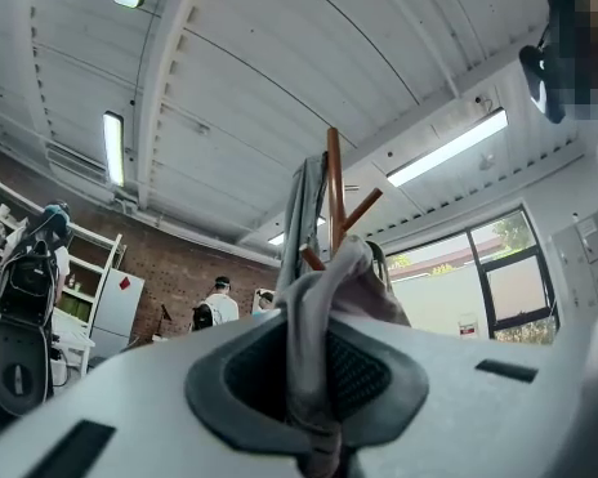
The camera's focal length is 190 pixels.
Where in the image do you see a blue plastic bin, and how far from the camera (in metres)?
No blue plastic bin visible

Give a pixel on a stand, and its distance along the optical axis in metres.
<334, 186>, 0.39 meters

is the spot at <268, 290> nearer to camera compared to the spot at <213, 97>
Nope

